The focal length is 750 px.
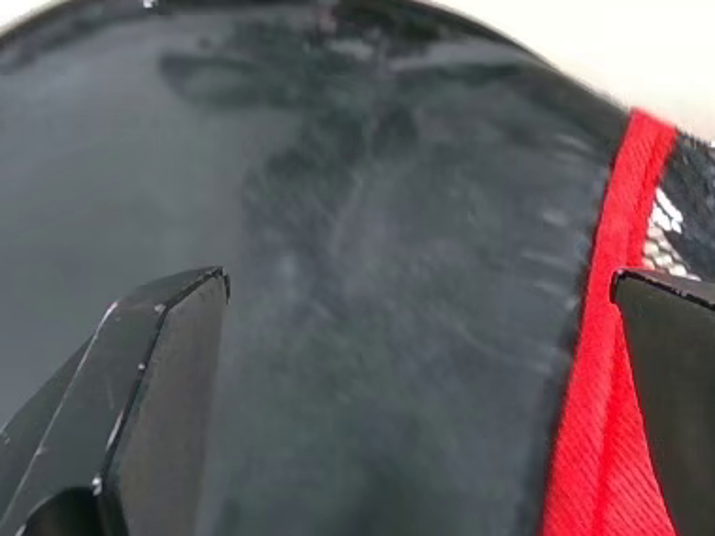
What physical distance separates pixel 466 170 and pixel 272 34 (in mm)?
69

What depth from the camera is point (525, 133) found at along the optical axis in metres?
0.19

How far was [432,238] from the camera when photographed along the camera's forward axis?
17.0 centimetres

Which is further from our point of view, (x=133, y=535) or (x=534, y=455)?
(x=534, y=455)

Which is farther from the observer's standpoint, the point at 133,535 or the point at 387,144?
the point at 387,144

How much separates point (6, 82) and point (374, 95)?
9.4cm

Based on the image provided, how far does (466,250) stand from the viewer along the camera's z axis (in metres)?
0.17

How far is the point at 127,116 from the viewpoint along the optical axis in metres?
0.19

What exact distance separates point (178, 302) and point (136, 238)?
0.09 m

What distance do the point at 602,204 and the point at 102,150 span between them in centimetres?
12.2

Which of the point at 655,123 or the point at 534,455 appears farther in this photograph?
the point at 655,123

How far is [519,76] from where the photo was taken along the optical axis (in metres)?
0.20

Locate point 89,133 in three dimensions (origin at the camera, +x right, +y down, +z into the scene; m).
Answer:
(-0.067, -0.034, 0.183)

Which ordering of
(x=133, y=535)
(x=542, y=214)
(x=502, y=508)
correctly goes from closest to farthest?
(x=133, y=535)
(x=502, y=508)
(x=542, y=214)

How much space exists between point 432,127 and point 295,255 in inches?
2.15

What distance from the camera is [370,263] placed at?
16.5 centimetres

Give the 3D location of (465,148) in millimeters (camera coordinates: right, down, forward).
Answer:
(27, -31, 187)

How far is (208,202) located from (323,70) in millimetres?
53

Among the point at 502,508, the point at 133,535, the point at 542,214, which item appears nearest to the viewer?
the point at 133,535

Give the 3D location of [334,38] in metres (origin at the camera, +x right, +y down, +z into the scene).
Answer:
(-0.006, -0.065, 0.206)

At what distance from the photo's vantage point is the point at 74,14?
19.7cm

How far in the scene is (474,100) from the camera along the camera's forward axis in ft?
0.64

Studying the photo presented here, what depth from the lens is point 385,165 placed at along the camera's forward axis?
184 millimetres
